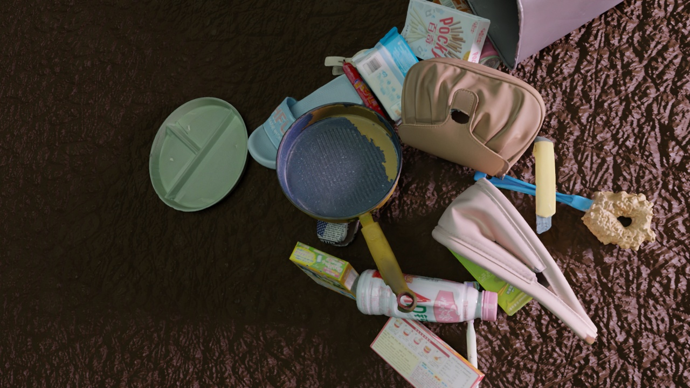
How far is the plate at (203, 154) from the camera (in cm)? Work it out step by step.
Opposite edges: (198, 98), (198, 211)
Real size parallel to the image plane: about 22.0 cm
Size in the image = 211 - 98 = 113 px
Focal length: about 490 px
Distance from the camera = focal length * real size / size in the image = 490 * 22.0 / 113 = 95.4 cm
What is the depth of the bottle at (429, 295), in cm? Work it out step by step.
Opposite edges: (355, 290), (497, 307)
Real size parallel to the image plane: about 20.8 cm
Size in the image = sqrt((497 - 355)^2 + (307 - 290)^2) = 143 px
Distance from the camera = focal length * real size / size in the image = 490 * 20.8 / 143 = 71.3 cm
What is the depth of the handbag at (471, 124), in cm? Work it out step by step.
Opposite edges: (402, 89), (535, 137)
Real size parallel to the image plane: about 20.5 cm
Size in the image = sqrt((535 - 402)^2 + (137 - 89)^2) = 141 px
Distance from the camera = focal length * real size / size in the image = 490 * 20.5 / 141 = 71.2 cm
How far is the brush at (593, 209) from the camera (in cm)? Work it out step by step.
Opposite edges: (489, 180), (652, 203)
Real size parallel to the image plane: about 23.8 cm
Size in the image = sqrt((652 - 489)^2 + (203 - 180)^2) = 165 px
Distance from the camera = focal length * real size / size in the image = 490 * 23.8 / 165 = 70.7 cm
